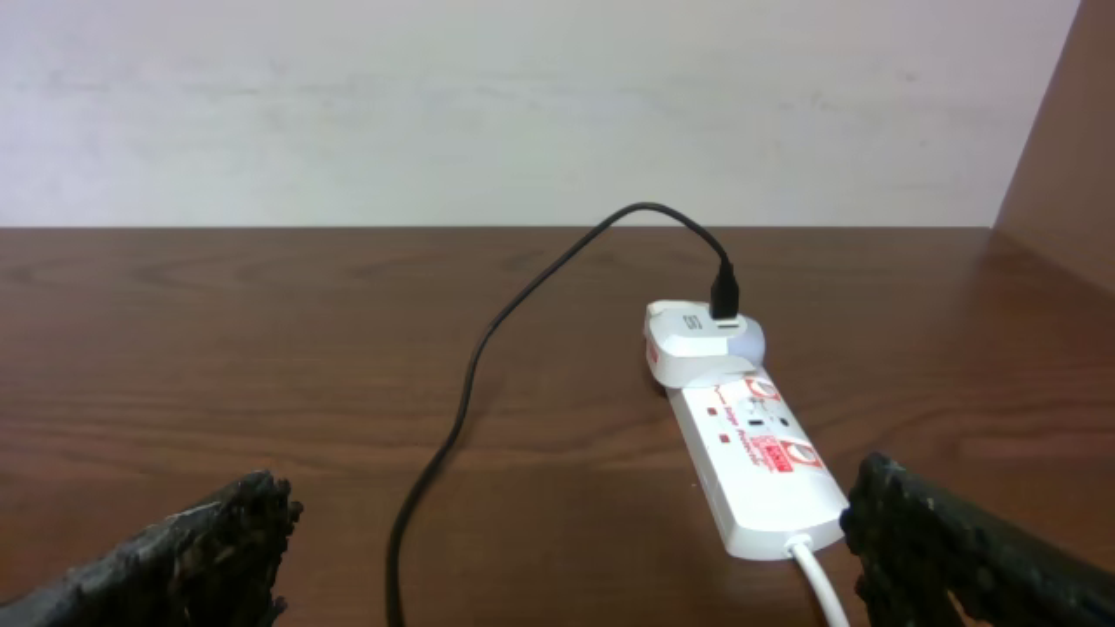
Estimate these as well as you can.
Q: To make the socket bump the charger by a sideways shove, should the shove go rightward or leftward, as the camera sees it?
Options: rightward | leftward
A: leftward
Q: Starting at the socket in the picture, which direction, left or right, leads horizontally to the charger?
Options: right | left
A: left
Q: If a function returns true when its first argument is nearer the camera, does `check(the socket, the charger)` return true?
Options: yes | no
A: yes
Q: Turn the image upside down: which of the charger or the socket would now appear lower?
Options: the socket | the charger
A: the charger
